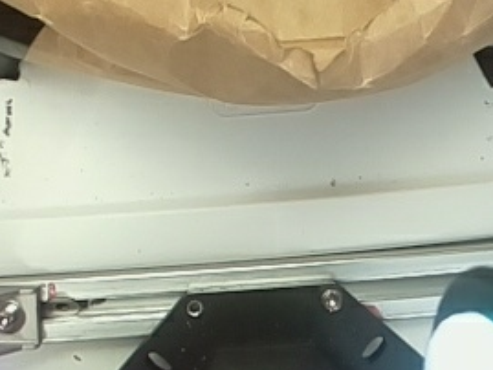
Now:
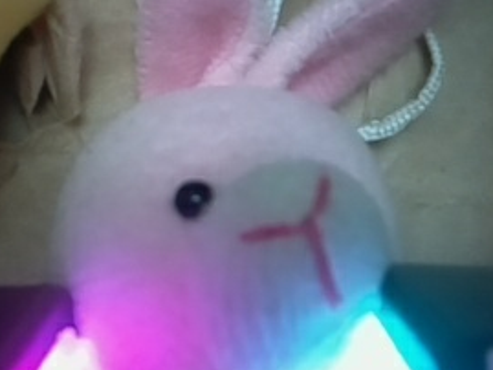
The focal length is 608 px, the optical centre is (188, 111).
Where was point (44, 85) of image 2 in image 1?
out of view
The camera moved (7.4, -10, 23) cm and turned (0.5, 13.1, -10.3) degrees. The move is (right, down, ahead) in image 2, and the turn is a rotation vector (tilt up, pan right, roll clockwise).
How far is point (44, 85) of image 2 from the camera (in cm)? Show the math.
Match in image 1: out of view, so can't triangulate
Depth by eye ≈ 7.0 cm
